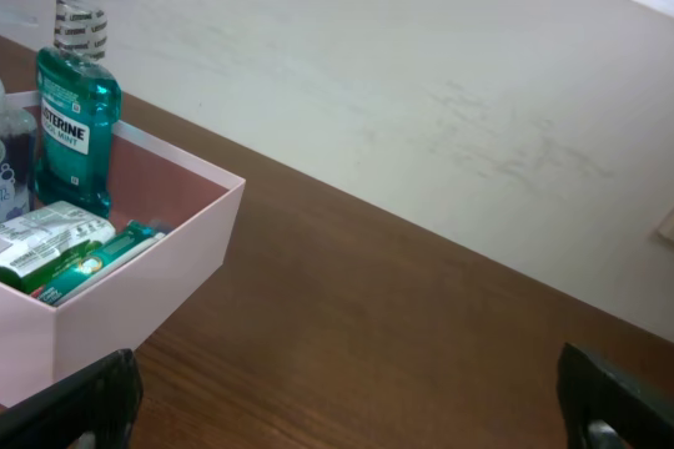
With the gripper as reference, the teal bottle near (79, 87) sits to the left.
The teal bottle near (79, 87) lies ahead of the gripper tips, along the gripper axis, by 23.6 centimeters.
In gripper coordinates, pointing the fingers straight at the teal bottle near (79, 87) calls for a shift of 18.9 centimeters to the left and 3.9 centimeters up.
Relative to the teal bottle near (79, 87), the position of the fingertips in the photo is lower.
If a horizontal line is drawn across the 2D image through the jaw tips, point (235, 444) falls below it.
